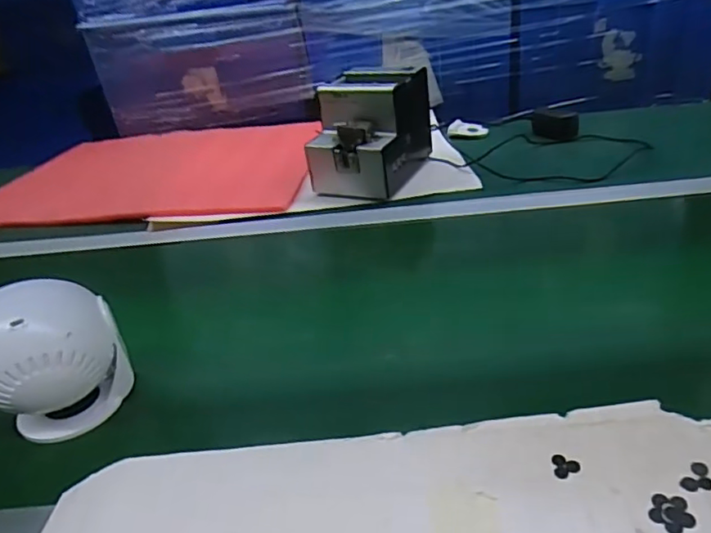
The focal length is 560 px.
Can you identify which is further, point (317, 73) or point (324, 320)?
point (324, 320)

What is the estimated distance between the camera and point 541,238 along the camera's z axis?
1273 mm

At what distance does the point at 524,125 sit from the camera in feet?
3.237

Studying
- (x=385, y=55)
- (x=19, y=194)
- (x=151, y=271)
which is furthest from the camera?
(x=151, y=271)

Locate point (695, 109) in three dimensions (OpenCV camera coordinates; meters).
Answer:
(0.676, -0.312, 1.081)

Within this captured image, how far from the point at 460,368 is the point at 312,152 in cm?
72.9

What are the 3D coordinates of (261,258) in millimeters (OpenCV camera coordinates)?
(-216, -18, 1314)

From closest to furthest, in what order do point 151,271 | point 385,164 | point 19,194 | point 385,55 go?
point 385,164 → point 19,194 → point 385,55 → point 151,271

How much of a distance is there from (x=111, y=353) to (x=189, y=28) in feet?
2.651

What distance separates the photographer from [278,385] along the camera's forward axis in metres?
1.389

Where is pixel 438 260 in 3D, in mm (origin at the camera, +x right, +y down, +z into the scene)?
(194, -14, 1310)

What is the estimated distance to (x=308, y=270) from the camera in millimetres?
1337

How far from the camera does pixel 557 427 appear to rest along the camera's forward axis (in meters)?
0.405

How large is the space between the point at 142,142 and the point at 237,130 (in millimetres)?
192

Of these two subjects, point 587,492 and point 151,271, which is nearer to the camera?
point 587,492

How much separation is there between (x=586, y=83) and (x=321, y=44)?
0.547 metres

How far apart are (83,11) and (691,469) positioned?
1.177 metres

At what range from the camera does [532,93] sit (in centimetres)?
113.8

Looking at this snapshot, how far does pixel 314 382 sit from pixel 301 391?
0.041 meters

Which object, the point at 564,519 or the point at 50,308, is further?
the point at 50,308

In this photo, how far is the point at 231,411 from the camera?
1.366m

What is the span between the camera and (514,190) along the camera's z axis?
786 millimetres

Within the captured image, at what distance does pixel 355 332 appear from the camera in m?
1.377
